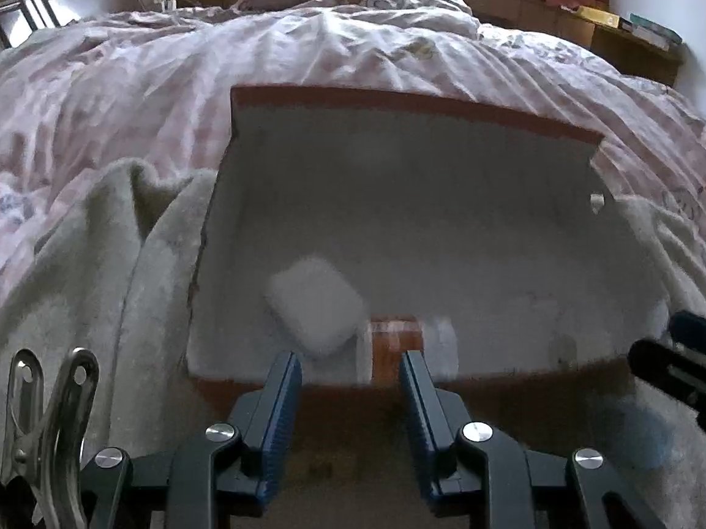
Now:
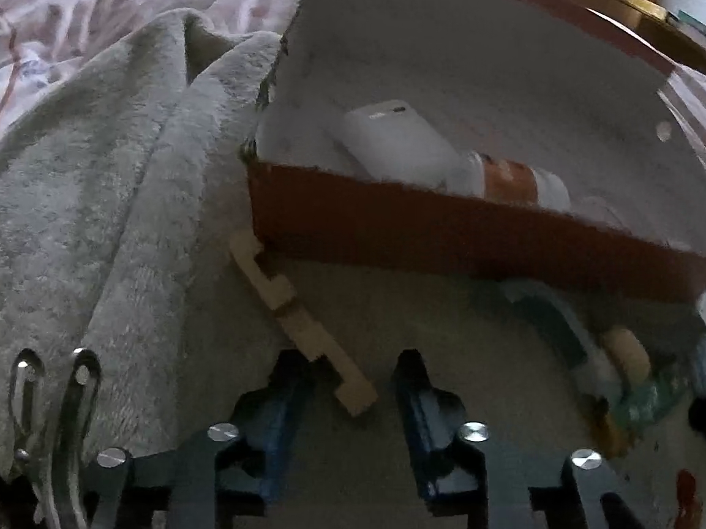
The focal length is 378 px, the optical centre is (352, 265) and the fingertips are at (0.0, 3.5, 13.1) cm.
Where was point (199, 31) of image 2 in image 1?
[144, 184]
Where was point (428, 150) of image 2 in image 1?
[341, 313]
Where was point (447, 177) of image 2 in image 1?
[358, 335]
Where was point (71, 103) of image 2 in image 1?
[48, 278]
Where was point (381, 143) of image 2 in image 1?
[299, 312]
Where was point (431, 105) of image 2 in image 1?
[355, 238]
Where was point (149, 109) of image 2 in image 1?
[111, 286]
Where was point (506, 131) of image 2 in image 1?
[429, 251]
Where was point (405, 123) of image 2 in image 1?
[320, 285]
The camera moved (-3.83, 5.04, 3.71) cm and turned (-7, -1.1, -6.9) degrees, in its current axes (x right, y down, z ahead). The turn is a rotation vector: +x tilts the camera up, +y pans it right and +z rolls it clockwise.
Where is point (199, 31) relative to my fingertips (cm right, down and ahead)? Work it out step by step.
In image 1: (144, 184)
Lens distortion: too large to triangulate
Estimated depth: about 20.7 cm
Right of the camera: about -10.4 cm
Down from the camera: about -16.0 cm
Offset = (right, down, depth) - fingertips = (-10.4, -16.0, 20.7) - (0.0, 3.5, 13.1) = (-10.4, -19.5, 7.6) cm
Between the fingers? no
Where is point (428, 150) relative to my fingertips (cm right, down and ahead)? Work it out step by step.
In image 1: (341, 313)
Lens distortion: small
Without the rotation = (341, 313) rotated by (7, 1.1, 6.9) degrees = (345, 265)
Disparity in y = 265 - 150 = 115 px
Pixels from centre = 265 - 265 = 0 px
Depth = (focal length * move down - pixels from centre * move ahead) / disparity = (378 * 5.04 - 0 * 3.71) / 115 = (1905.12 - 0) / 115 = 1905.12 / 115 = 16.6 cm
Right of the camera: about 3.5 cm
Down from the camera: about -5.3 cm
Offset = (right, down, depth) - fingertips = (3.5, -5.3, 16.6) - (0.0, 3.5, 13.1) = (3.5, -8.8, 3.5) cm
Between the fingers? no
